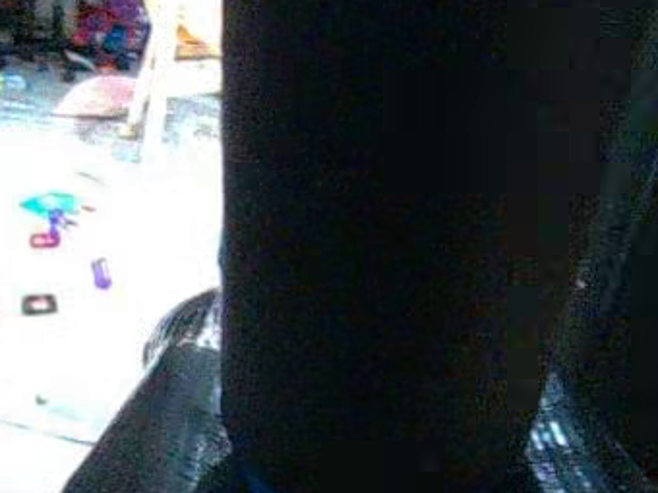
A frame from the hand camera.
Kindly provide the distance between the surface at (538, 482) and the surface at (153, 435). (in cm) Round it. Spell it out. three centimetres
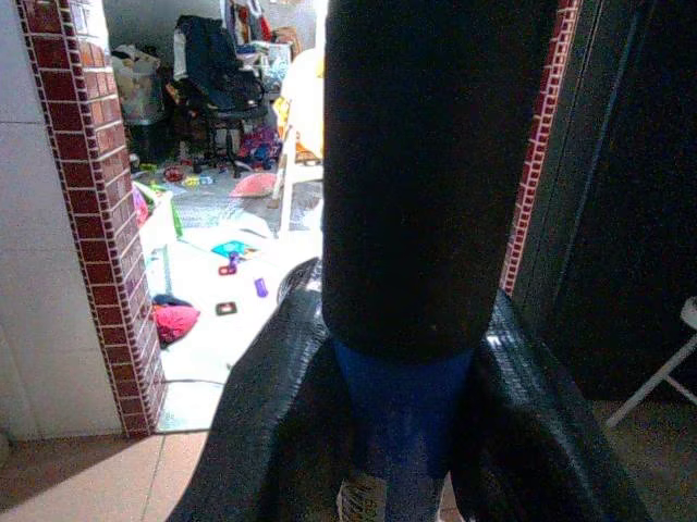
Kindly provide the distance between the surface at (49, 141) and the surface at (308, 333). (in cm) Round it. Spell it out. ninety-two centimetres
